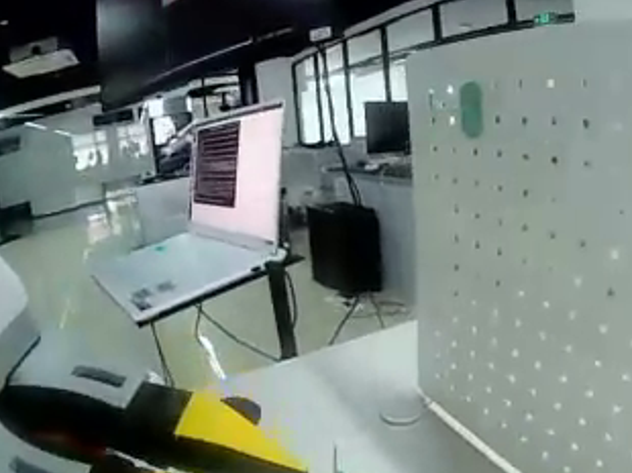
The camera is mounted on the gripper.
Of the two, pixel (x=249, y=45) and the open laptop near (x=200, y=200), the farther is the open laptop near (x=200, y=200).
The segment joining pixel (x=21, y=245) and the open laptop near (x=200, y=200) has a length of 5180 millimetres.
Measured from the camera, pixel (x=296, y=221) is 4400 millimetres away.
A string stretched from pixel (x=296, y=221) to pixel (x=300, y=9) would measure 3920 millimetres.
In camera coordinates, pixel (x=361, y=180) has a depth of 2739 millimetres.
